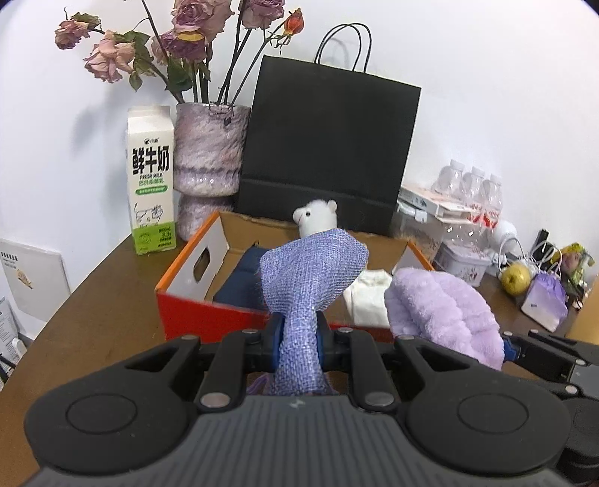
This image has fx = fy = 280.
<question>What distance is the spot at (x=176, y=312) from the camera at in cm?</question>
<answer>23.9cm</answer>
<question>In this picture, how far from the camera is the spot at (x=115, y=121) in cm?</question>
<answer>46.0cm</answer>
<question>Camera-to-spot at (x=138, y=181) range in cm?</question>
<answer>35.8cm</answer>
